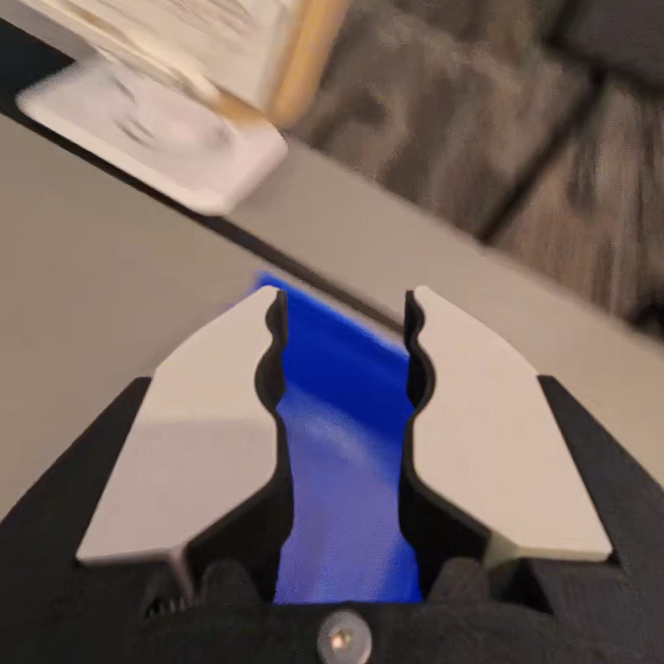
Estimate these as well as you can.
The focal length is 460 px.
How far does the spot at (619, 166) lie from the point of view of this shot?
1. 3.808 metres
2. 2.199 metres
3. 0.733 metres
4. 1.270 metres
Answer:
2
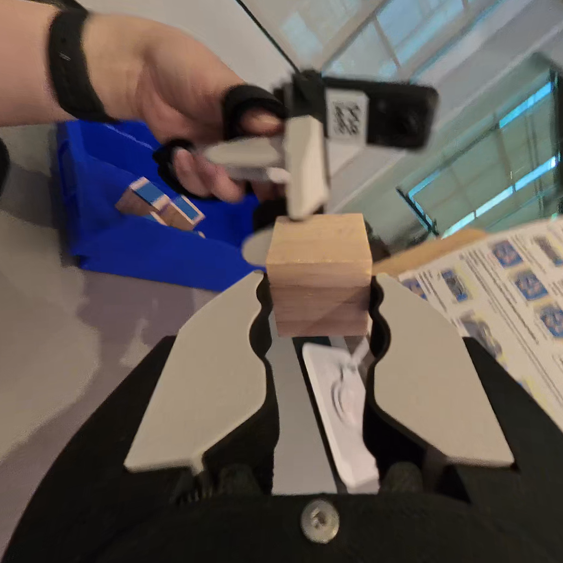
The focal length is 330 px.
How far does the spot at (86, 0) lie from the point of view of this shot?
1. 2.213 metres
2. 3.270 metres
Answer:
1
